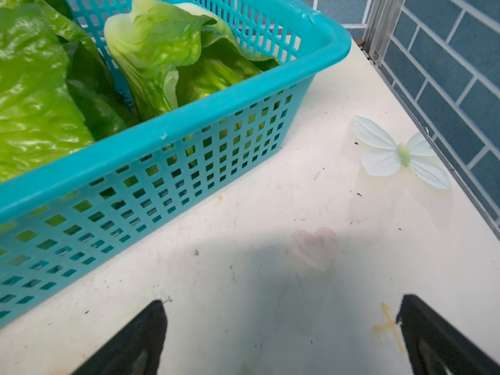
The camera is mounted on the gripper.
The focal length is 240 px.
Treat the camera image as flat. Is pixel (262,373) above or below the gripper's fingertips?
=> below
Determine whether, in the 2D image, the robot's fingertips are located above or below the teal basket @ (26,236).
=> below
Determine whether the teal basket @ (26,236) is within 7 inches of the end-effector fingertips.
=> yes
